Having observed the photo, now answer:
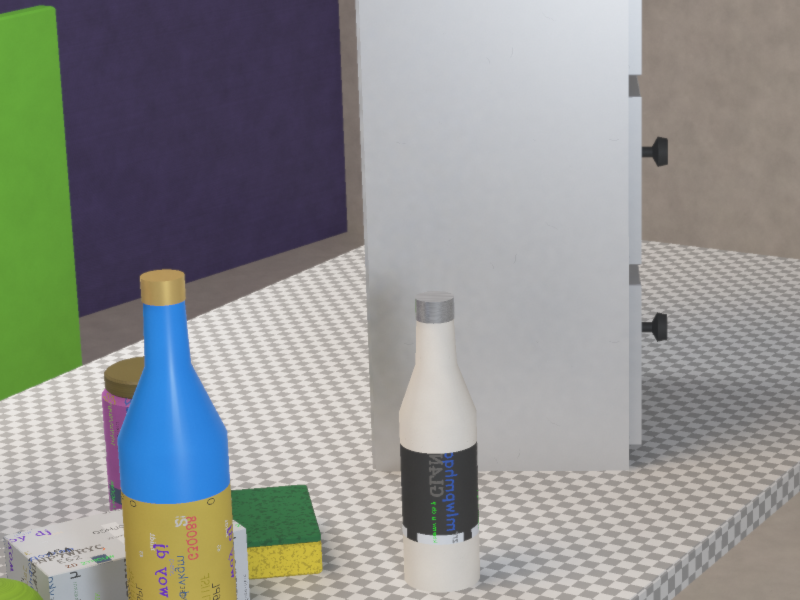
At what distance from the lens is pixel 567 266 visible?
6.179 feet

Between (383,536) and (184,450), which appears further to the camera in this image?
(383,536)

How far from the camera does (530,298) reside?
1.894 m

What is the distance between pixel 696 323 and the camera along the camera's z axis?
7.704ft

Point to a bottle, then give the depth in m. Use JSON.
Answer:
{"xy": [438, 458], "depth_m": 1.662}

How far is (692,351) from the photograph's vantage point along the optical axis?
2255 mm

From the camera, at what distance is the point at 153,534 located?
149.2 cm

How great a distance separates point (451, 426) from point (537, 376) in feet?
0.891

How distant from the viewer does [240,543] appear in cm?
167.1

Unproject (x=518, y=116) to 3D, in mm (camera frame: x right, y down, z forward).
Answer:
(101, -156, 1849)

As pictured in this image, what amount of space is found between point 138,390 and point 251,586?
11.24 inches

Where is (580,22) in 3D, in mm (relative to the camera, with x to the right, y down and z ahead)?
(151, -232, 1822)

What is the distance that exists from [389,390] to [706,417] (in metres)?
0.329

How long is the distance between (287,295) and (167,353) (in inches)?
40.41

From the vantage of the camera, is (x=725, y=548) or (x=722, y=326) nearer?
(x=725, y=548)

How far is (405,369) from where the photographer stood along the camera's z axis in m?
1.920

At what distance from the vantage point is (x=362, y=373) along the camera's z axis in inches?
87.37

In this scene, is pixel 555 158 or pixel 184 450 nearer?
pixel 184 450
